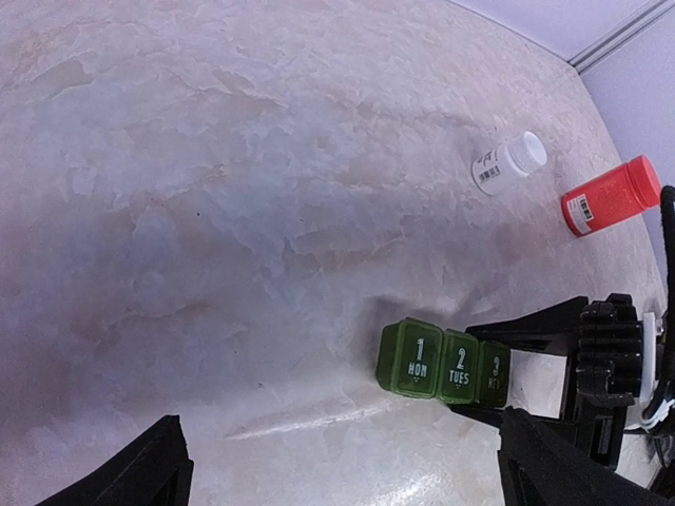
The approach-axis offset between the TCP and the red-orange bottle located at (627, 190) is 211 millimeters.
For the fingertips to be even with the round red cap, the arm must advance 206 millimeters.
In the pointing direction, the distance still to close between the jaws and the small white bottle located at (521, 155) is 191 millimeters.
Lining the jaws up with the round red cap requires a translation of 282 millimeters right and 43 millimeters up.
The lateral shift required before the jaws line up with the small white bottle located at (521, 155) is 135 millimeters right.
For alignment with the red-orange bottle located at (627, 190), the direction of travel is right.
